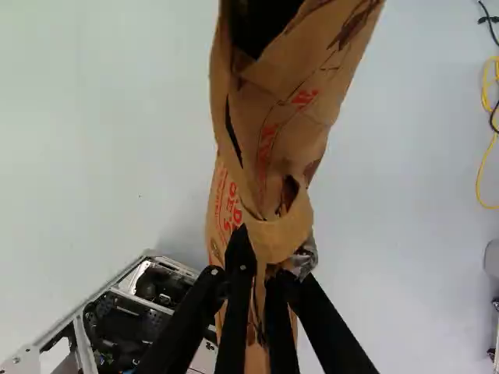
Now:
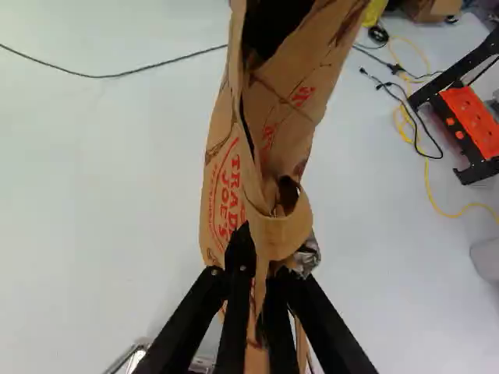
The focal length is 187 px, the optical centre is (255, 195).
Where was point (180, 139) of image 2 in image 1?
[204, 35]
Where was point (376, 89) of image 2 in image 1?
[478, 23]
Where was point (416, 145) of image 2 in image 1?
[493, 115]
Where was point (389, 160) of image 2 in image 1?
[455, 125]
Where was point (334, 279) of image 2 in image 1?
[341, 239]
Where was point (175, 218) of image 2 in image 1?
[189, 140]
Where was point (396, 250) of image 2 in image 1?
[414, 227]
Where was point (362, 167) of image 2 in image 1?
[419, 127]
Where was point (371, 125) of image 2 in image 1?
[454, 72]
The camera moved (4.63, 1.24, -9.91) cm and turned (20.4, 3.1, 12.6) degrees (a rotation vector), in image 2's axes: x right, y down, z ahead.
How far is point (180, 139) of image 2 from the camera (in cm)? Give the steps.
In image 1: (204, 35)
Lens distortion: small
With the camera's turn undone = (204, 35) rotated by (-20.4, -3.1, -12.6) degrees = (182, 137)
Shift in x = 182 − 180 = 2 px, too small to triangulate
Depth by eye ≈ 98.5 cm
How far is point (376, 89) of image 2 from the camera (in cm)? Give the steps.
In image 1: (478, 23)
Lens distortion: too large to triangulate
Depth by eye ≈ 131.6 cm
